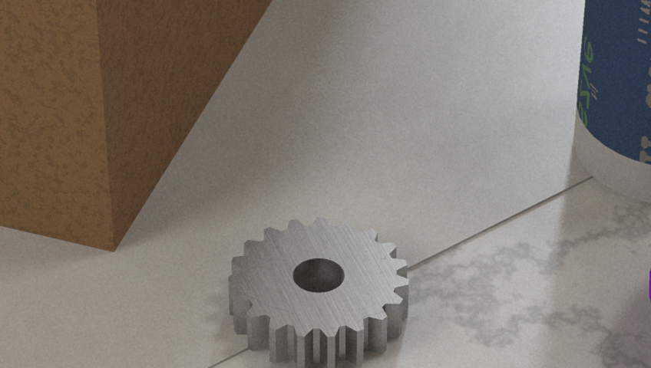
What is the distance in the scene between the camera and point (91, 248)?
0.722 m

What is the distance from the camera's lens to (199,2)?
74.9cm

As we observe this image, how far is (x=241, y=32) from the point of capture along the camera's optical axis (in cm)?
79.7

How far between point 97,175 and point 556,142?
6.02 inches

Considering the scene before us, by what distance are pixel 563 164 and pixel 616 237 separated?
0.120ft

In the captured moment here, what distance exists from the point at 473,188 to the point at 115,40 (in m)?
0.129

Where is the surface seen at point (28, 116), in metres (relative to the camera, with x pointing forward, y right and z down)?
(0.698, -0.087, -0.020)

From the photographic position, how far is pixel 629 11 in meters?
0.701

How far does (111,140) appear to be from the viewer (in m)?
0.698

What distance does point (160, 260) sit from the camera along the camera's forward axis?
71.8 cm

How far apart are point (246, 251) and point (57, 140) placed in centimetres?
6.4

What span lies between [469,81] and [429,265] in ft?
0.302

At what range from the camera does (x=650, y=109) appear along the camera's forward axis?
0.717 m

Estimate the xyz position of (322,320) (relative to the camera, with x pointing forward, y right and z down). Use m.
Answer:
(0.678, -0.001, 0.039)

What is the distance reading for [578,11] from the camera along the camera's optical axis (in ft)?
2.684

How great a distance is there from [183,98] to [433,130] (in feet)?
0.266

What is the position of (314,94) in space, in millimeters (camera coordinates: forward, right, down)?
(782, -4, -29)

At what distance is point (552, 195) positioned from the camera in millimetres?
742

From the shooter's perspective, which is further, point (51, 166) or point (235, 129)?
point (235, 129)

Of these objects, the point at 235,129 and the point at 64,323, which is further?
the point at 235,129

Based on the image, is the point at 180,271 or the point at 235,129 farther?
the point at 235,129
